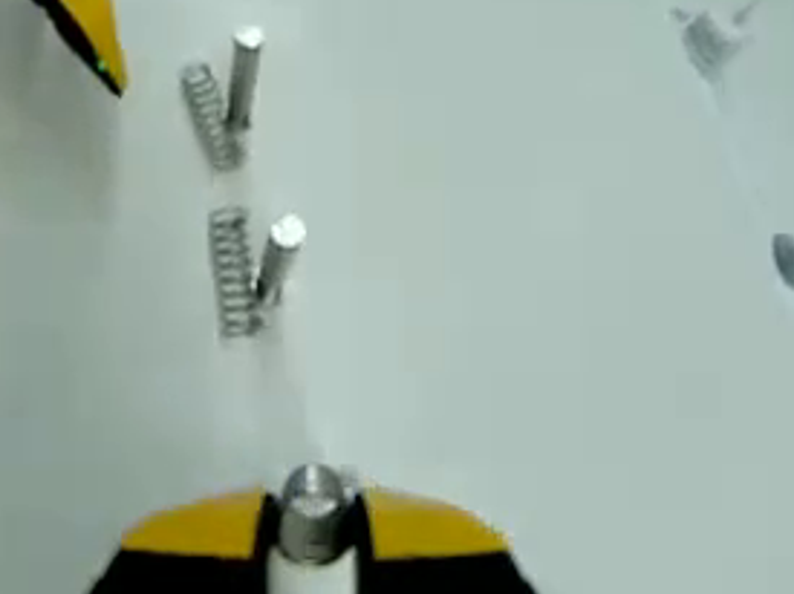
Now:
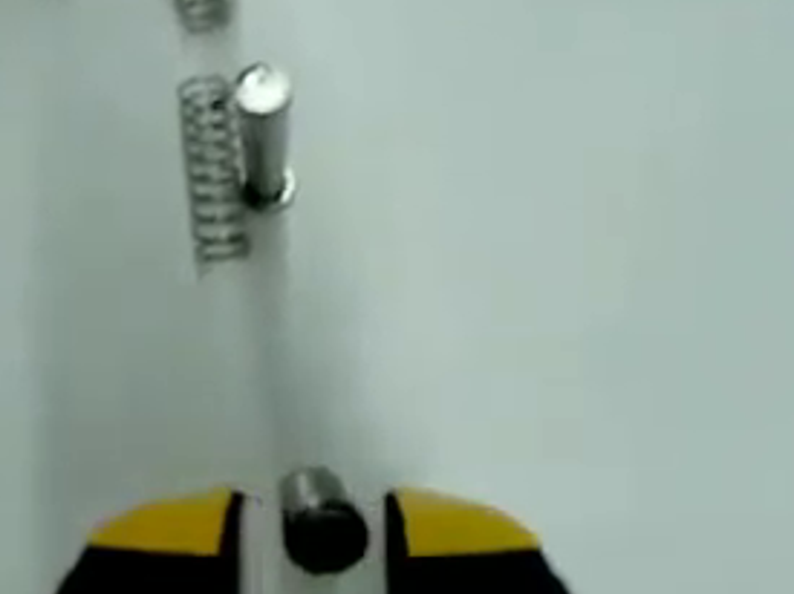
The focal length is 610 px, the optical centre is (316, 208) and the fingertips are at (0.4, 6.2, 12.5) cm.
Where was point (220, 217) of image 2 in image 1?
[240, 307]
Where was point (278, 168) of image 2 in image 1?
[288, 277]
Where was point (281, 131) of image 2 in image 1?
[295, 255]
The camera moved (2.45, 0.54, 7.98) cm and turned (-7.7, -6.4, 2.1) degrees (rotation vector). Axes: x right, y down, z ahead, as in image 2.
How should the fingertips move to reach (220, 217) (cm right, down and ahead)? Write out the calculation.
Same point in image 1: (240, 307)
Lens distortion: small
With the camera's turn undone = (240, 307) rotated by (7.7, 6.4, -2.1) degrees = (311, 225)
Parallax in x = 311 − 220 = 91 px
Pixels from centre = 311 − 316 = -5 px
Depth = (focal length × move right − pixels from centre × move ahead) ÷ parallax = (610 × 2.45 − (-5) × 7.98) ÷ 91 = (1494.5 − (-39.9)) ÷ 91 = 1534.4 ÷ 91 = 16.9 cm
Right of the camera = (x − centre x) × depth ÷ focal length = (220 − 316) × 16.9 ÷ 610 = -2.7 cm
Down from the camera = (y − centre y) × depth ÷ focal length = (217 − 208) × 16.9 ÷ 610 = 0.2 cm
Offset = (right, down, depth) − fingertips = (-2.7, 0.2, 16.9) − (0.4, 6.2, 12.5) = (-3.1, -6.0, 4.4) cm
Would the fingertips close on that exact spot? no
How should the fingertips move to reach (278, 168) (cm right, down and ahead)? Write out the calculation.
Same point in image 1: (288, 277)
Lens distortion: small
With the camera's turn undone = (288, 277) rotated by (7.7, 6.4, -2.1) degrees = (357, 194)
Parallax in x = 357 − 278 = 79 px
Pixels from centre = 357 − 316 = 41 px
Depth = (focal length × move right − pixels from centre × move ahead) ÷ parallax = (610 × 2.45 − 41 × 7.98) ÷ 79 = (1494.5 − 327.18) ÷ 79 = 1167.32 ÷ 79 = 14.8 cm
Right of the camera = (x − centre x) × depth ÷ focal length = (278 − 316) × 14.8 ÷ 610 = -0.9 cm
Down from the camera = (y − centre y) × depth ÷ focal length = (168 − 208) × 14.8 ÷ 610 = -1.0 cm
Offset = (right, down, depth) − fingertips = (-0.9, -1.0, 14.8) − (0.4, 6.2, 12.5) = (-1.3, -7.2, 2.3) cm
Would the fingertips close on that exact spot? no
